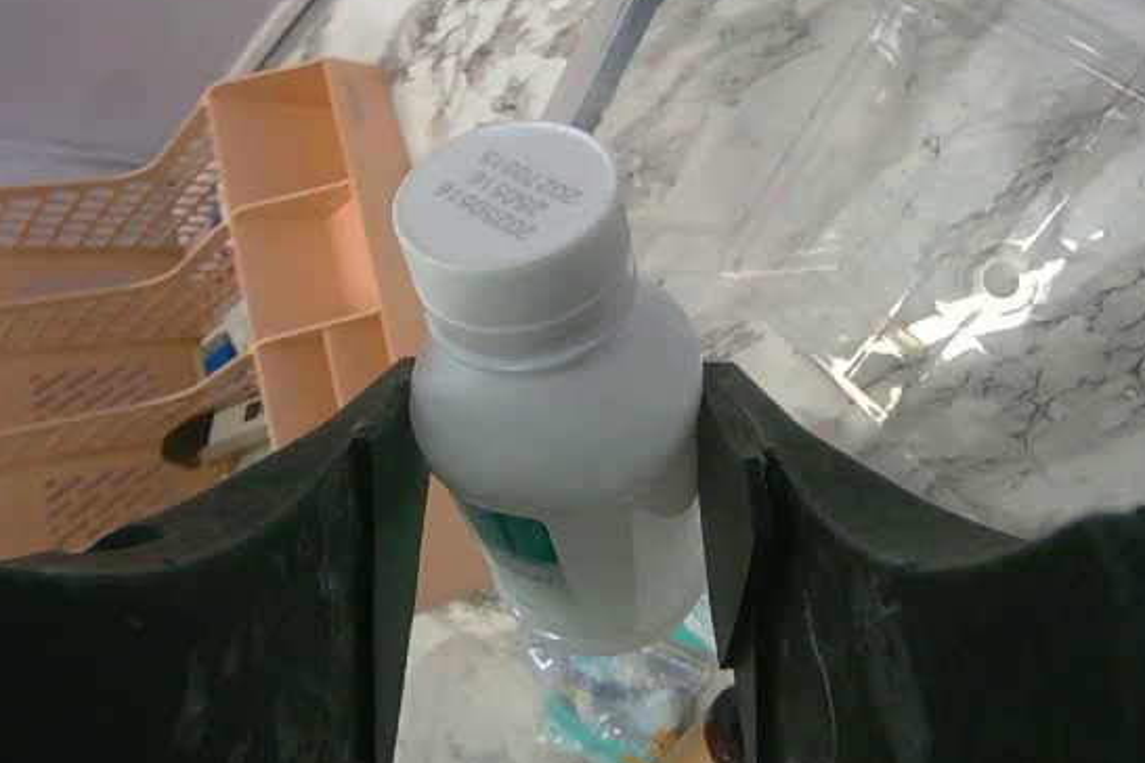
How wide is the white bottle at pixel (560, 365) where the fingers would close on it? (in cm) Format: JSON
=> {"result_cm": 4.4}
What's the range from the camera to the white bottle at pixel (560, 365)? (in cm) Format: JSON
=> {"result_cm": 11.7}
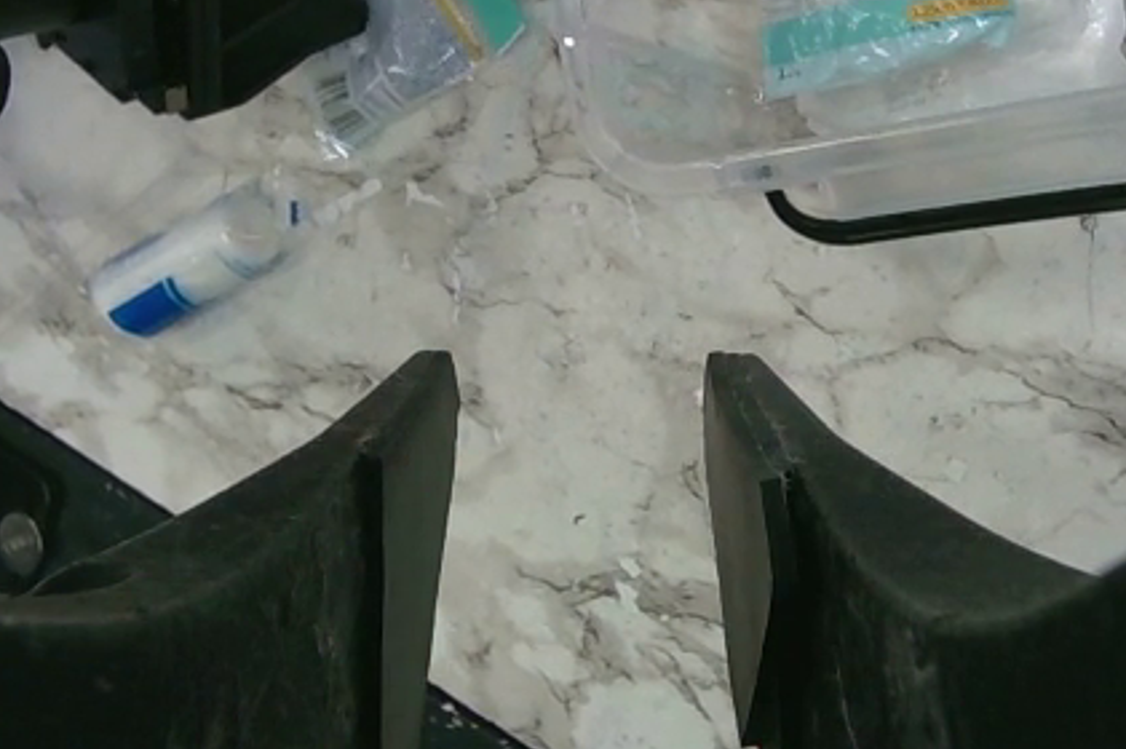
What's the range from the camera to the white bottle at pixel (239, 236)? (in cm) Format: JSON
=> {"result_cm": 39.7}
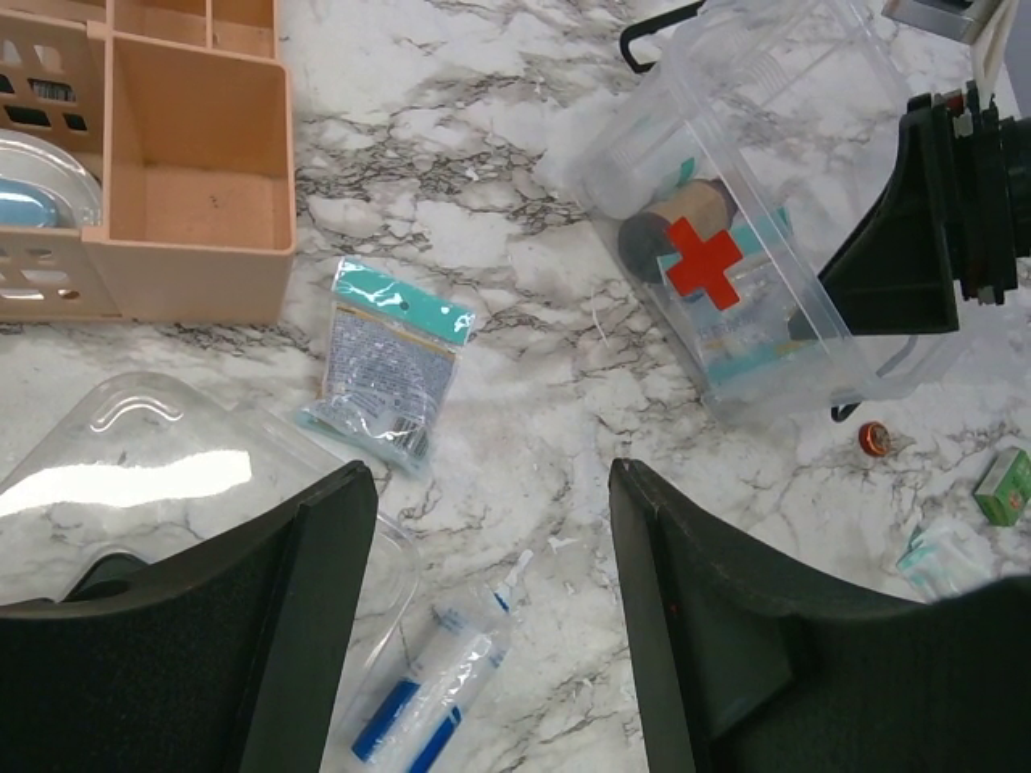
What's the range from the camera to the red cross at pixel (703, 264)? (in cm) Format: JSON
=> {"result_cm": 35.4}
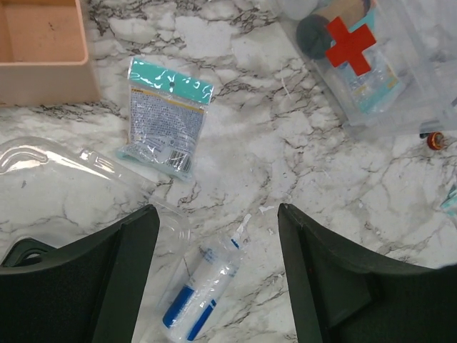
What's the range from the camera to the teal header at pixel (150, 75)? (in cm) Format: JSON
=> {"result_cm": 24.4}
